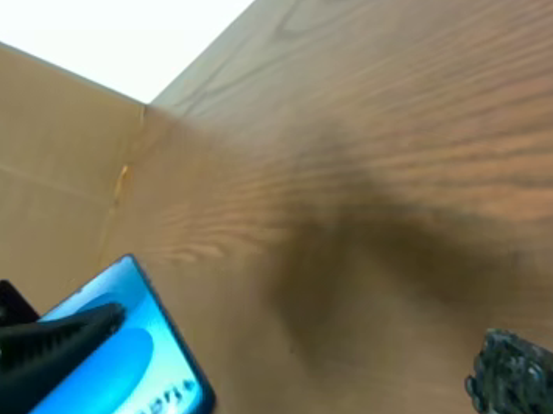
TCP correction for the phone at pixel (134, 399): Left by 2 cm and down by 6 cm
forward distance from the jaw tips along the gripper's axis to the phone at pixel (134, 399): 6 cm
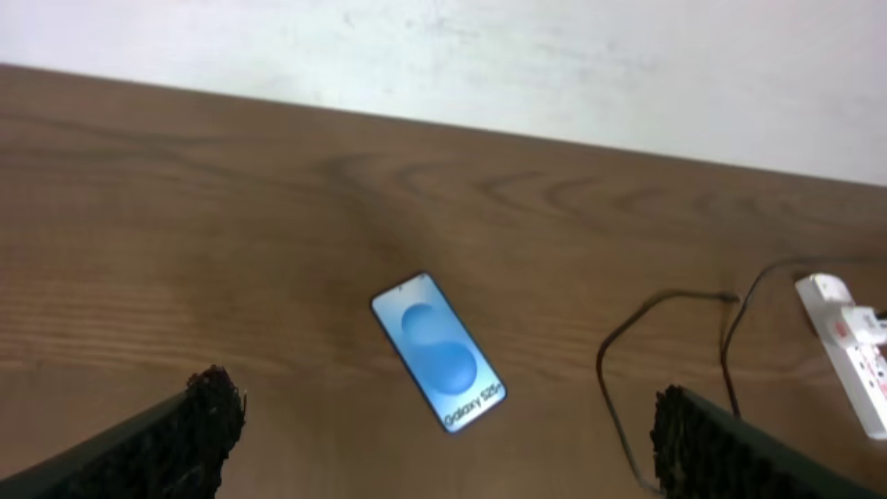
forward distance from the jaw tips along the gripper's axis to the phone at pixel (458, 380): 27 cm
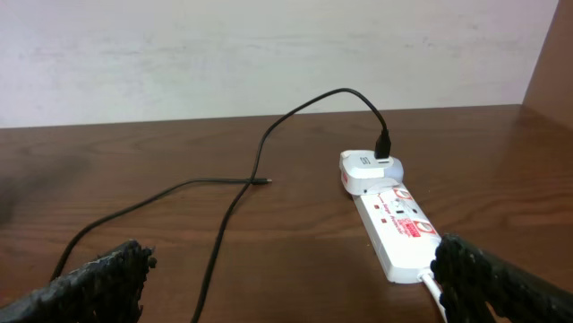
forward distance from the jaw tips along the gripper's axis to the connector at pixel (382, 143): 25 cm
